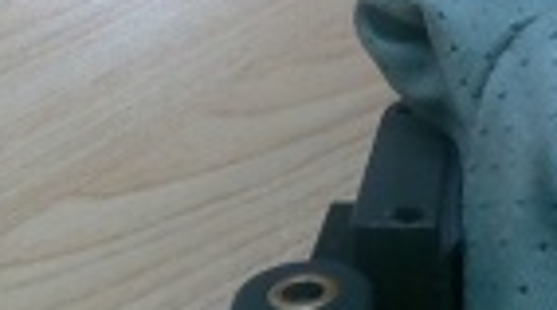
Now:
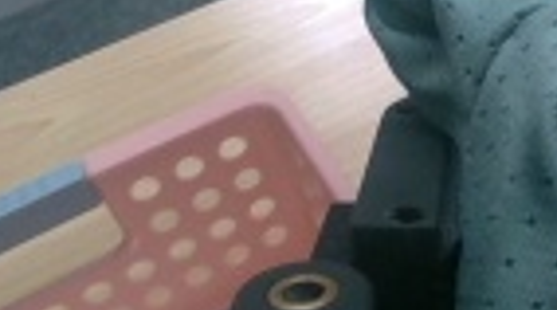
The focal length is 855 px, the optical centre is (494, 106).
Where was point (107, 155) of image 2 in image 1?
out of view
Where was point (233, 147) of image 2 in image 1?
out of view
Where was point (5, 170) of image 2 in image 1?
out of view
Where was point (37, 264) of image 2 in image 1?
out of view
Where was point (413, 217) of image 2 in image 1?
on the gripper
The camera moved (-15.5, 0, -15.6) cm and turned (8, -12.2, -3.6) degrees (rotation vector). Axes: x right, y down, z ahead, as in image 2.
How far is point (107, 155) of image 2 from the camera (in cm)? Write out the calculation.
Same point in image 1: out of view, so can't triangulate
Estimated depth ≈ 26.7 cm
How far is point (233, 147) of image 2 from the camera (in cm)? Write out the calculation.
Same point in image 1: out of view, so can't triangulate
Estimated depth ≈ 28.3 cm
